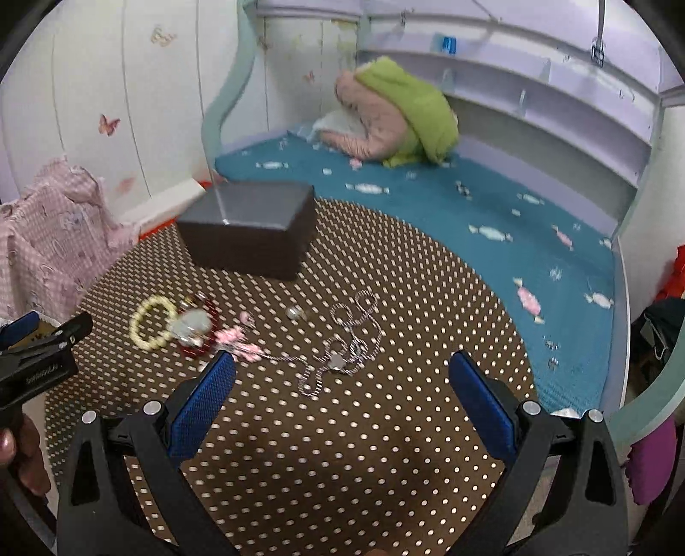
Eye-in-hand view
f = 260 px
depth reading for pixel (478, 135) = 48 inches.
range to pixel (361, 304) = 10 inches.
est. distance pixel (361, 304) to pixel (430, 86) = 53 inches.
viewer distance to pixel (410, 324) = 9 inches.
